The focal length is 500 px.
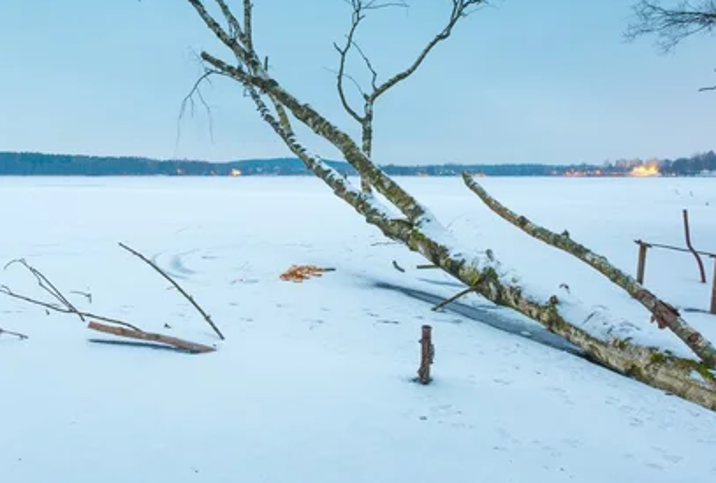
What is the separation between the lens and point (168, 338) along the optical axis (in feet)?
16.3

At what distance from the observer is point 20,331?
5.32 meters

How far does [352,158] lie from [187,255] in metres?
7.59

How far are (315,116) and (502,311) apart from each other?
4.92 meters

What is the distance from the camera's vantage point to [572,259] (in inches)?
519

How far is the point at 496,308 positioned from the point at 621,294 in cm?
289

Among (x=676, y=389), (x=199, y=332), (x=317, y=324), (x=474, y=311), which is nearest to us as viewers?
(x=676, y=389)

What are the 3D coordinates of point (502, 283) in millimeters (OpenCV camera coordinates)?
(1328, 388, 4902)

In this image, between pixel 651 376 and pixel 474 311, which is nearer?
pixel 651 376

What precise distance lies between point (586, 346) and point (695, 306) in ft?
19.5

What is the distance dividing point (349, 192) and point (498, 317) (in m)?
4.02

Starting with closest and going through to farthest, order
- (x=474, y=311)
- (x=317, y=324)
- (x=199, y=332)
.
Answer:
1. (x=199, y=332)
2. (x=317, y=324)
3. (x=474, y=311)

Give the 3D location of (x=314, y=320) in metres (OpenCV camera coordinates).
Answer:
(-0.64, 1.11, 7.07)

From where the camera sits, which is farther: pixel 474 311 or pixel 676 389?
pixel 474 311

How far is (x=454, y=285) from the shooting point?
10.3 meters

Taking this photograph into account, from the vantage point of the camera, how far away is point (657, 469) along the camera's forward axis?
356 cm

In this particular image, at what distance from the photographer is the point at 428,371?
15.2 ft

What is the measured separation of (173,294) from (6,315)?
242 cm

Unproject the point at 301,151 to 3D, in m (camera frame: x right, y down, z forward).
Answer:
(-0.67, -1.06, 5.80)

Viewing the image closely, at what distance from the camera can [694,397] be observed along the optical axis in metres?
4.51

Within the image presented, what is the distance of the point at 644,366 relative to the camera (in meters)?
4.66

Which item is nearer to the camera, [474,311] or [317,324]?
[317,324]

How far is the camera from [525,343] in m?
6.84
